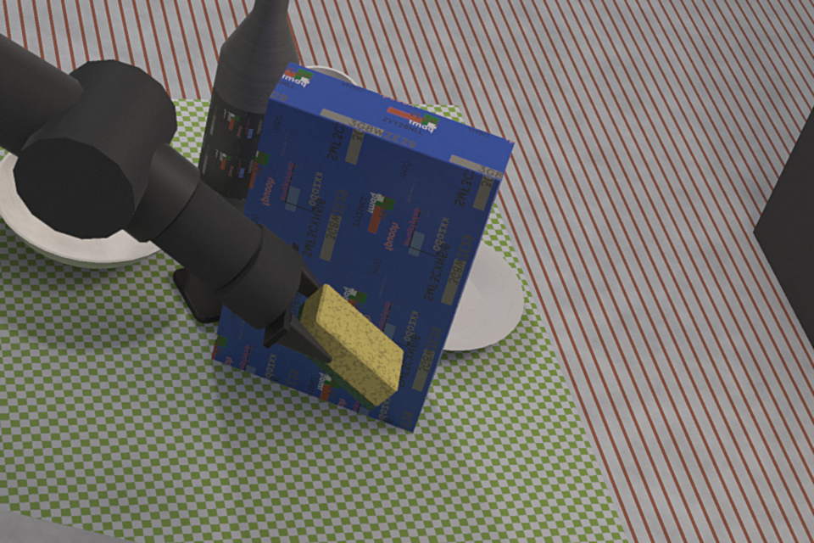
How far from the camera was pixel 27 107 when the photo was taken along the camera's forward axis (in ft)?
4.322

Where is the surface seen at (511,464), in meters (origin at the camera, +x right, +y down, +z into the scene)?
(0.096, 0.177, 1.674)

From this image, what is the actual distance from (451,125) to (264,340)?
0.253 m

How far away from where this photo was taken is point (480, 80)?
10.807 ft

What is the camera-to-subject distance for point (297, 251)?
1.467 metres

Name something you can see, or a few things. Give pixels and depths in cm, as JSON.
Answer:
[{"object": "sponge", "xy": [352, 348], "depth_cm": 142.6}]

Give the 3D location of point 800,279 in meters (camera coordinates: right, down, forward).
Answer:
(0.646, 0.013, 3.002)

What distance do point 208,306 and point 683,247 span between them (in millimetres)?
1514

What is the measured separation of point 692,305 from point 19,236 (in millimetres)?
1541

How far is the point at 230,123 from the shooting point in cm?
172.8

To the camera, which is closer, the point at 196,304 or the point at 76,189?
the point at 76,189

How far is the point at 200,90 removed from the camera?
10.152 ft

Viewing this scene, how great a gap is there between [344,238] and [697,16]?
7.230ft

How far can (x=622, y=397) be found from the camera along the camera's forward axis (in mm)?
2792

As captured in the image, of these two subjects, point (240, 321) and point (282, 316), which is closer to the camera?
point (282, 316)

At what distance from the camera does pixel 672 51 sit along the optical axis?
3500mm

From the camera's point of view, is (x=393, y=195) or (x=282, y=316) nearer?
(x=282, y=316)

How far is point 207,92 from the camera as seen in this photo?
10.155 ft
